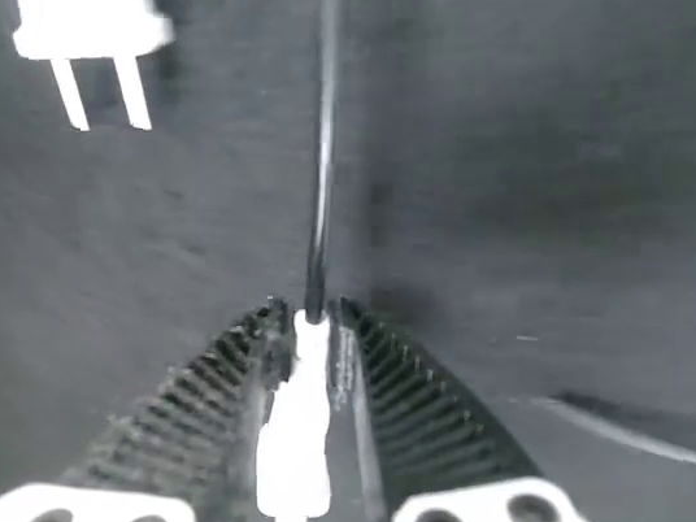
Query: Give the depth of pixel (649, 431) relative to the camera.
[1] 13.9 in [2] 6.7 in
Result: [2]
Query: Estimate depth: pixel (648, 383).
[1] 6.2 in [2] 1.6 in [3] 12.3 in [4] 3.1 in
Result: [1]
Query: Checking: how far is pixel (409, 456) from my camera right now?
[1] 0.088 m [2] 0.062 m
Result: [1]
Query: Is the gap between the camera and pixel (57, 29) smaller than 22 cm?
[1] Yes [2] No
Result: [1]
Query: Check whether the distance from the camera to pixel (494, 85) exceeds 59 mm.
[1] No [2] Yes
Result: [2]
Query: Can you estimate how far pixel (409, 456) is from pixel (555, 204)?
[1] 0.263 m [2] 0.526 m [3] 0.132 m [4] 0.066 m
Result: [4]
